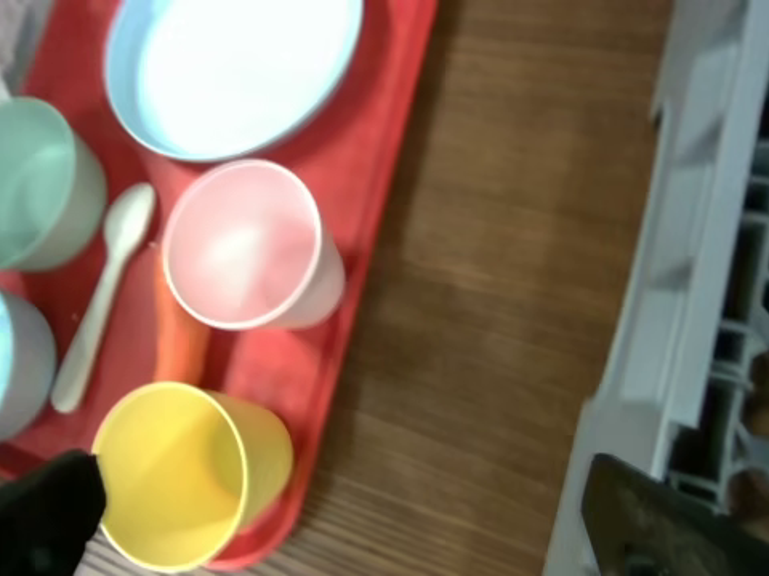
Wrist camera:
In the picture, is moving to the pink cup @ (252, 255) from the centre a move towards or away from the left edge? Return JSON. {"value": "towards"}
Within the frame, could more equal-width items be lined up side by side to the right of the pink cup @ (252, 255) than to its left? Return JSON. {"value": "yes"}
